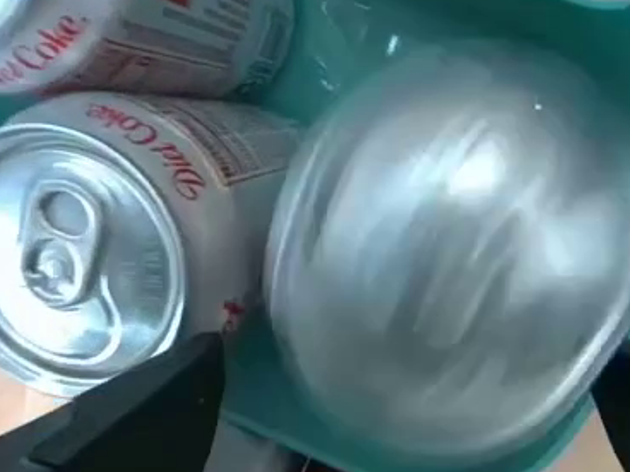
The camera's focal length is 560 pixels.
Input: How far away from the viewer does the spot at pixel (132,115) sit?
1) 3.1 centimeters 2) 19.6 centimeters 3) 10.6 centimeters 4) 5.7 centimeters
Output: 3
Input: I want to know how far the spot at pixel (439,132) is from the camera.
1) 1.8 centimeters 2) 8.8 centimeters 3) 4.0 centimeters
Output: 2
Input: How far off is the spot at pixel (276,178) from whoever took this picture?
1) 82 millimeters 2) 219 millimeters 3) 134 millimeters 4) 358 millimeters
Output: 3
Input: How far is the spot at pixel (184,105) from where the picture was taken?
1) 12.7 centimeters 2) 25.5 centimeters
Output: 1
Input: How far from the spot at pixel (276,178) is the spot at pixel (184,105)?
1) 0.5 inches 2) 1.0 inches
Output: 2
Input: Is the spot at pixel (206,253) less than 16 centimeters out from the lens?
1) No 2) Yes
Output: 2
